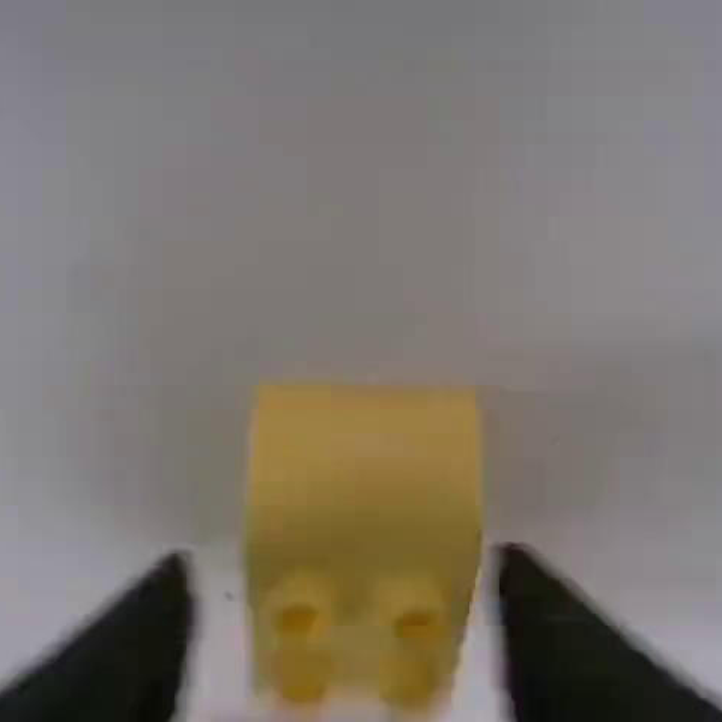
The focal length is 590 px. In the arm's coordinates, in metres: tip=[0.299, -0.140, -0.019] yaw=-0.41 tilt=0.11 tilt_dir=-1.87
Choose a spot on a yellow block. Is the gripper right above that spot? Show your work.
Yellow block: at (361, 513)
Going straight down, the gripper lands at: (346, 579)
Offset right in the picture ≈ 0.002 m
Offset up in the picture ≈ 0.025 m
Picture right, in the arm's axes = (cos(yaw), sin(yaw)) = (cos(-0.41), sin(-0.41)) = (0.917, -0.399)
Picture up, in the arm's axes = (-sin(yaw), cos(yaw)) = (0.399, 0.917)
Move = offset right × picture right + offset up × picture up = 0.002 × (0.917, -0.399) + 0.025 × (0.399, 0.917) = (0.012, 0.022) m
New position = tip + move = (0.299, -0.140) + (0.012, 0.022) = (0.311, -0.118) m
Length of the move = √(0.012² + 0.022²) = 0.025 m
Lined up (within 0.02 m)? 0.025 ≥ 0.02, so no
